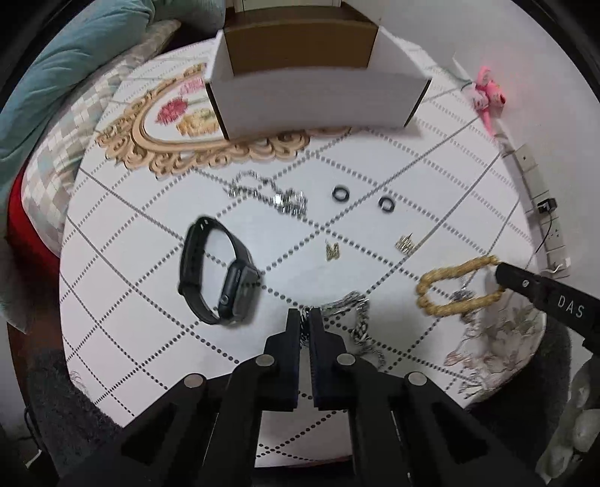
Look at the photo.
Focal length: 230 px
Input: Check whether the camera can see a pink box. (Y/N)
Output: N.
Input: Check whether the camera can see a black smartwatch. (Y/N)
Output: Y.
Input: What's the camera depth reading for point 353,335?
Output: Approximately 15.0 centimeters.
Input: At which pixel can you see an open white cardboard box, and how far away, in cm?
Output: 315,97, 15.1 centimeters
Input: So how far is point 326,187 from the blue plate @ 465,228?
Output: Not in this picture.
